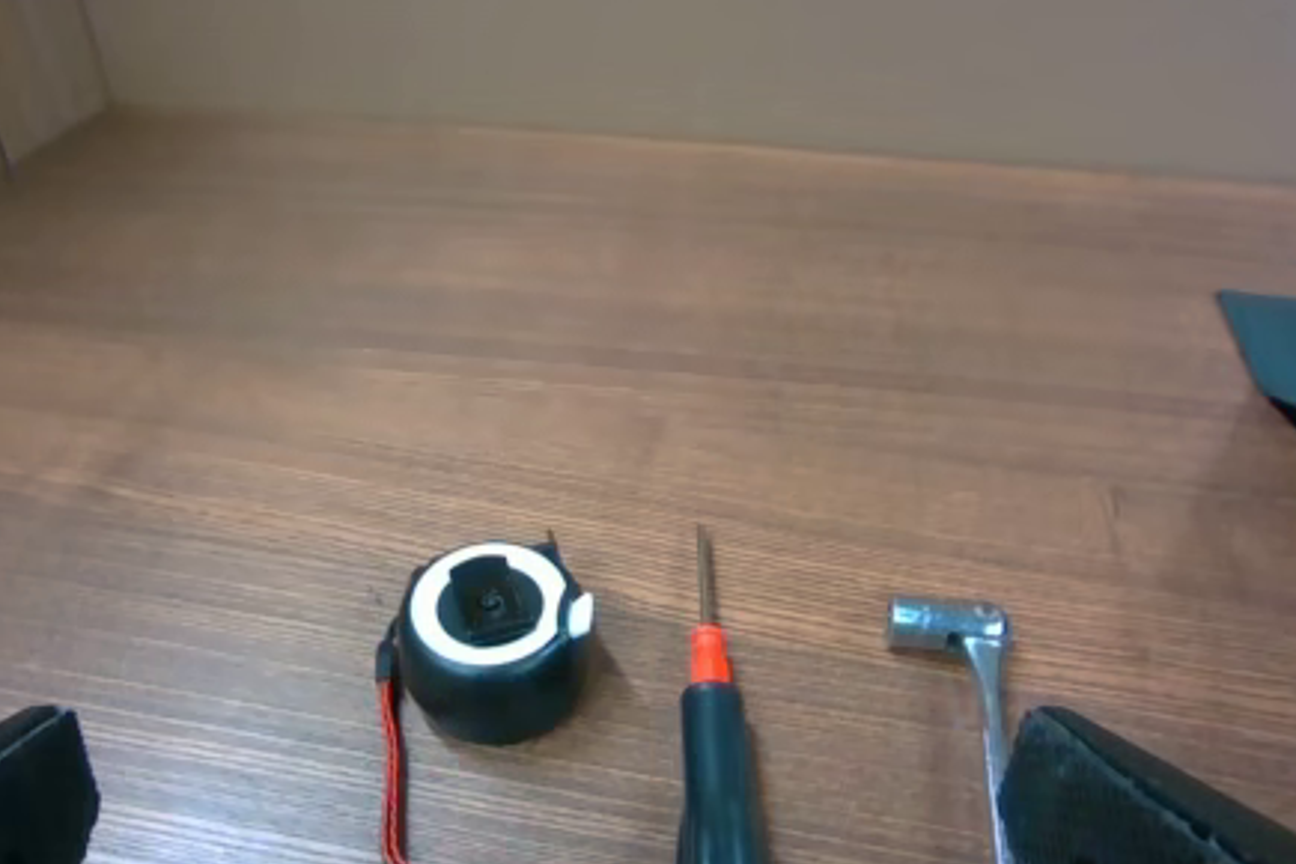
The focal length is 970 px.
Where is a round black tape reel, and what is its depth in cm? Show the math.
Location: (499, 612)
Endpoints: (494, 543), (494, 743)
Size in the image = 743 - 543 = 200 px
Real size ≈ 5.6 cm
Depth = focal length × real size / size in the image = 970 × 5.6 / 200 = 27.2 cm
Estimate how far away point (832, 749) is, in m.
0.269
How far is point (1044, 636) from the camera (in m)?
0.296
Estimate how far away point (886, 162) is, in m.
0.574
